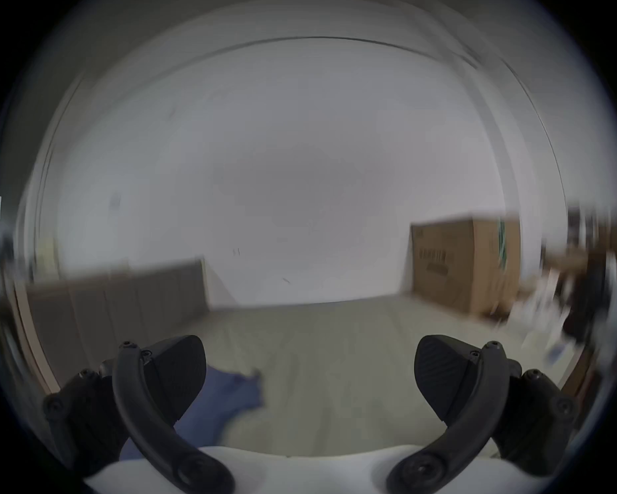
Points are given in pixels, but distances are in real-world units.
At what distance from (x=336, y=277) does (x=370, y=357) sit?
719mm

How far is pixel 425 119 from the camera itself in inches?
48.38

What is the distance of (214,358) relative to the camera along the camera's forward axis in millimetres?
531

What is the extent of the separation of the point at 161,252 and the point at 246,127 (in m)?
1.166

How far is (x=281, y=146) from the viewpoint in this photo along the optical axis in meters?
1.207

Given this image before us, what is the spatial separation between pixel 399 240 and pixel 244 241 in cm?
109.4

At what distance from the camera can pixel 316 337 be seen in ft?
2.384

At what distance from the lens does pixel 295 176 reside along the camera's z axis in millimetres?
1221

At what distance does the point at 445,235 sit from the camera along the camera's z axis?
2.855 feet

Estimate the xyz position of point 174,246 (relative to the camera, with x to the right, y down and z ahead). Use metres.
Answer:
(-1.015, -0.007, 1.204)

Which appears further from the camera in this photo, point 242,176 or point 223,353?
point 242,176

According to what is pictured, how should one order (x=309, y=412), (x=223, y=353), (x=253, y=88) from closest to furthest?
(x=309, y=412) → (x=223, y=353) → (x=253, y=88)

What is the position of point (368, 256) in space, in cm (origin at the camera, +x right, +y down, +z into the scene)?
(41.4, 6.9, 126.5)

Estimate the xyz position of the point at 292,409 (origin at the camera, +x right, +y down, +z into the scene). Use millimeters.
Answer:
(-40, 395, 346)

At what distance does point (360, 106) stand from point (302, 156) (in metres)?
0.680

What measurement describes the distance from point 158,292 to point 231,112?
138.0 cm

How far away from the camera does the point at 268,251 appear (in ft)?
4.057

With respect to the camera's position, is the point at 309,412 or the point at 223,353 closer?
the point at 309,412

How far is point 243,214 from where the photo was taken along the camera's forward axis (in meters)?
1.219

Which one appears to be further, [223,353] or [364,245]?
[364,245]

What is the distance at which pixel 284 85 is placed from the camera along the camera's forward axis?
118.1cm

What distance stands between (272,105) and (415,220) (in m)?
1.415

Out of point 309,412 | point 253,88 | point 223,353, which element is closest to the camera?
point 309,412
